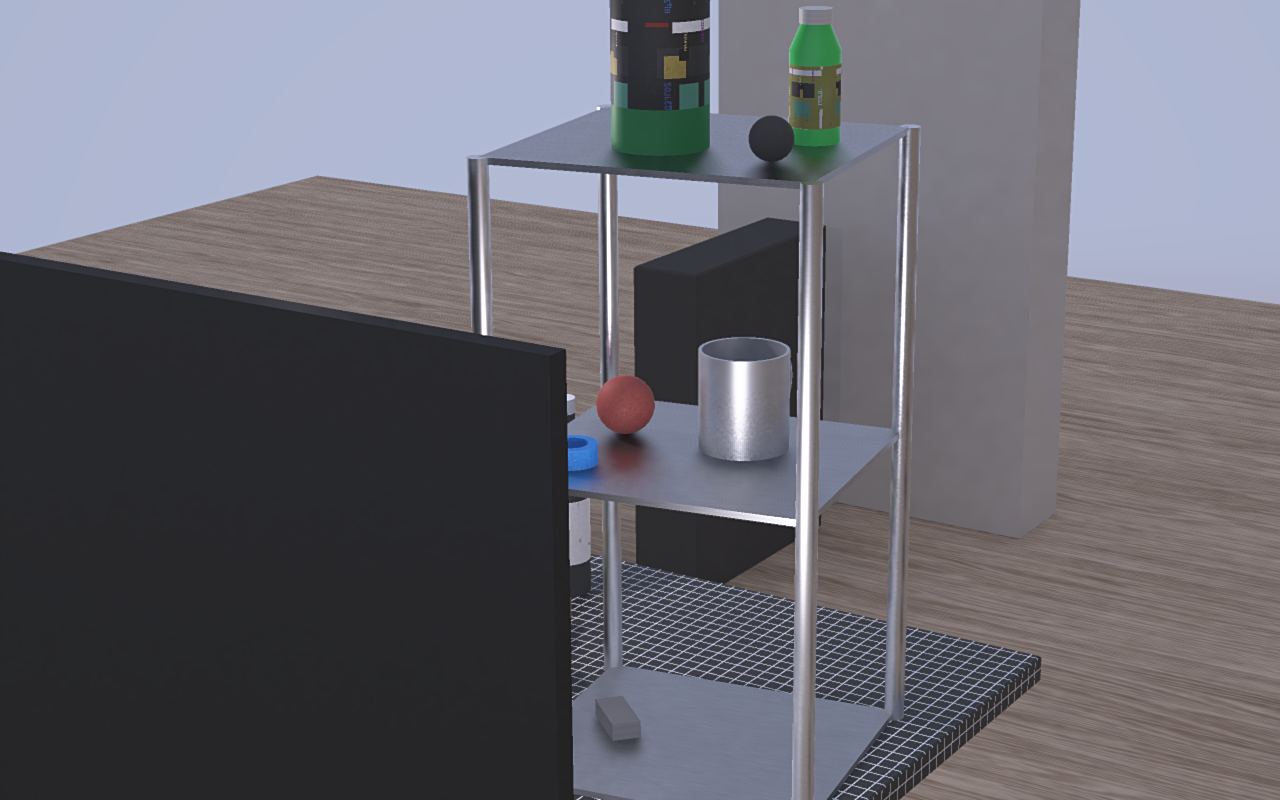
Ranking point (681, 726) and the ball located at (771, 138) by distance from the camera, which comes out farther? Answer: Point (681, 726).
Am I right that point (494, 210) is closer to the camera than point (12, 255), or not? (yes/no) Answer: No.
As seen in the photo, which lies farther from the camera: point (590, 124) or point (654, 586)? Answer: Point (654, 586).
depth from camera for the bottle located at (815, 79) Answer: 6.7 ft.
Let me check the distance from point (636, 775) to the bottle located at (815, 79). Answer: 2.2 ft.
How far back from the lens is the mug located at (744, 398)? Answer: 7.0 ft.
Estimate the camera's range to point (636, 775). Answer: 7.2 ft.
